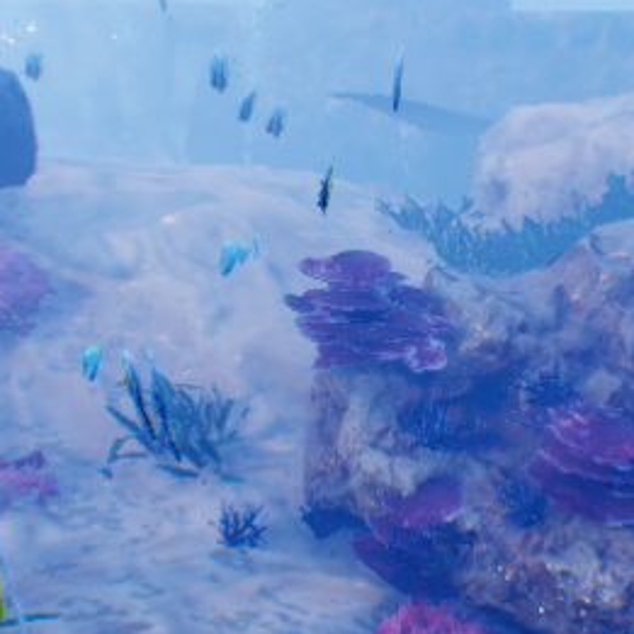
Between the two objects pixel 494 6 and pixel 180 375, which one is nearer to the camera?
pixel 180 375

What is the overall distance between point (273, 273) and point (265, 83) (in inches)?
669

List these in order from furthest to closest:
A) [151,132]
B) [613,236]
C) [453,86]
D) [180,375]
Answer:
1. [151,132]
2. [453,86]
3. [180,375]
4. [613,236]

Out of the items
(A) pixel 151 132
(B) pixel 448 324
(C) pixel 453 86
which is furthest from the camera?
(A) pixel 151 132

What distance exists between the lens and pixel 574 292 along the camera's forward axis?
936cm

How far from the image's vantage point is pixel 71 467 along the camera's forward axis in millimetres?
9828

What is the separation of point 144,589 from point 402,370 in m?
3.58

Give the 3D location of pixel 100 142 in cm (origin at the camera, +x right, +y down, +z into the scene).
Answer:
(-825, -694, 3153)

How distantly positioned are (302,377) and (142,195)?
16.1 feet

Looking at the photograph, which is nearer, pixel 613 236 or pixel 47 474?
pixel 47 474

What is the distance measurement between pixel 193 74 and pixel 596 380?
3584 cm

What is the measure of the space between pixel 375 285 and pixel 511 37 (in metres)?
17.8

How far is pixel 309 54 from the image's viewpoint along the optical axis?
2749 cm

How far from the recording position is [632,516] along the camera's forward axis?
6.44 meters

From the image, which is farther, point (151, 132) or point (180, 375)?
point (151, 132)

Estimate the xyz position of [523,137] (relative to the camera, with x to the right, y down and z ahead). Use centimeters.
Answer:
(471, -407, 1692)

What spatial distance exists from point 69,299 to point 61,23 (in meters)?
29.5

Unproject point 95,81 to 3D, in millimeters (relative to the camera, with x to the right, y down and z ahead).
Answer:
(-9201, -10157, 34304)

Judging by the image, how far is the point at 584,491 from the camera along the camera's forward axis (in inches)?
265

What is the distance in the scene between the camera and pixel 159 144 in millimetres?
32466

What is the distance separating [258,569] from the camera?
309 inches

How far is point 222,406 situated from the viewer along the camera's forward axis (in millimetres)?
10102

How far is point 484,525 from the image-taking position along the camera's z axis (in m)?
7.35
